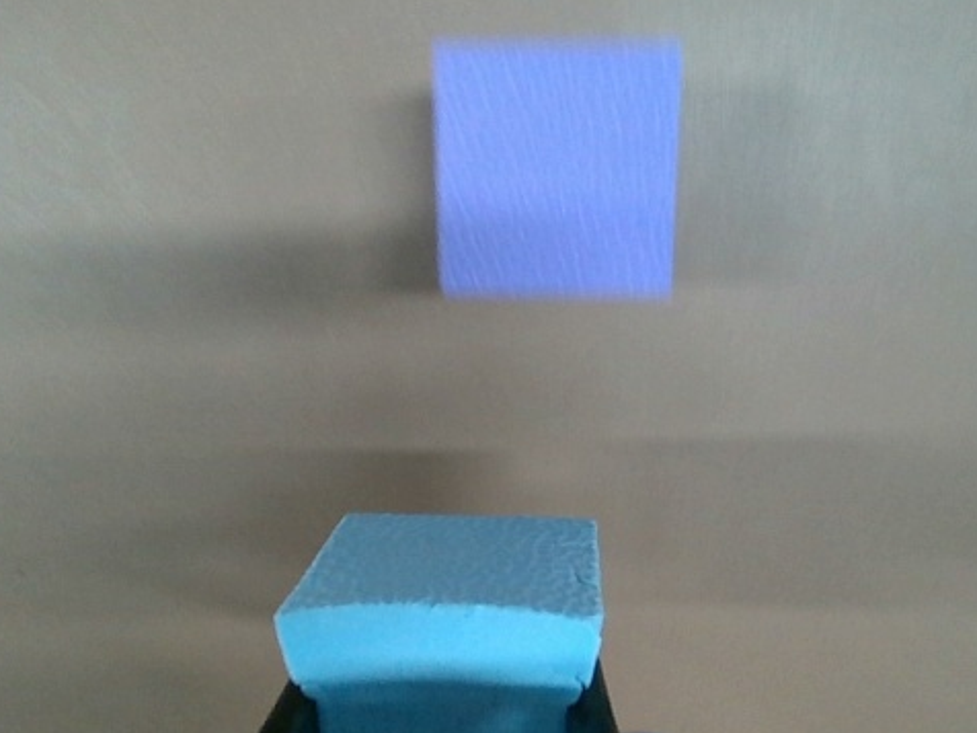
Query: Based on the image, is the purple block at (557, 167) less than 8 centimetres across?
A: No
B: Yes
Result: B
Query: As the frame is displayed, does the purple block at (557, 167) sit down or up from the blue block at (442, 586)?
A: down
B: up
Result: B
